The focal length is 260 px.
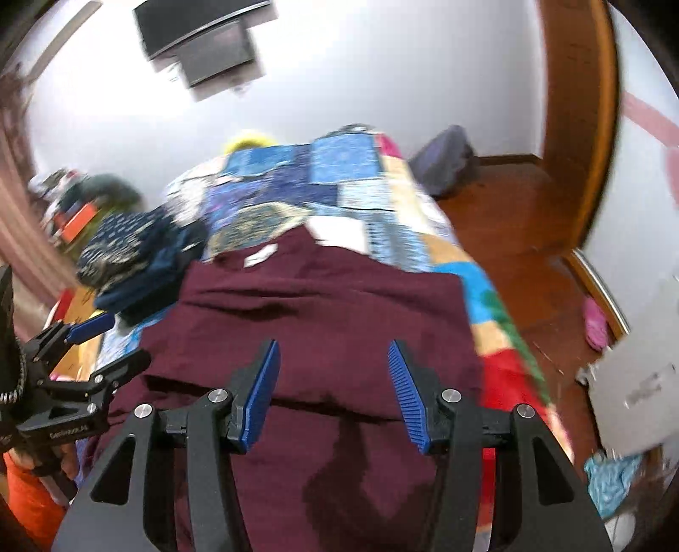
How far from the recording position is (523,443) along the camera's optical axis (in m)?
0.046

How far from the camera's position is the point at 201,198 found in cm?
68.1

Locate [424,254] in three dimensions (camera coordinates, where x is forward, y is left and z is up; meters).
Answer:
(0.348, -0.130, 0.037)

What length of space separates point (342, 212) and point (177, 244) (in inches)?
15.22

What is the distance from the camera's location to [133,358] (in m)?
0.141

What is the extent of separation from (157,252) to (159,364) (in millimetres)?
334

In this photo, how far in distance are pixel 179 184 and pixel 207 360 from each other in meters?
0.728

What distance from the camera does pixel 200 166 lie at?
0.753m

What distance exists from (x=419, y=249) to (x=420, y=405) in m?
0.311

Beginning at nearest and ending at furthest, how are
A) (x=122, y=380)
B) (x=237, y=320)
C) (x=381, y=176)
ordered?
(x=122, y=380), (x=237, y=320), (x=381, y=176)

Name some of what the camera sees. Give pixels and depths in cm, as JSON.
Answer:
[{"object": "bed", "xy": [339, 178], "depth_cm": 67.7}]

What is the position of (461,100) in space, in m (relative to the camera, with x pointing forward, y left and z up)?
(1.209, -0.826, 1.139)

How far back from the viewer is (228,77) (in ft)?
3.346

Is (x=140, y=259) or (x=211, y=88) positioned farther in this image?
(x=211, y=88)

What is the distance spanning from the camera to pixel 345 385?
0.163 metres

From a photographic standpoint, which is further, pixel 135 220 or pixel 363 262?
pixel 135 220

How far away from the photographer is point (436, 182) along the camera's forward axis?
1.291m

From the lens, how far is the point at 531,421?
52 millimetres
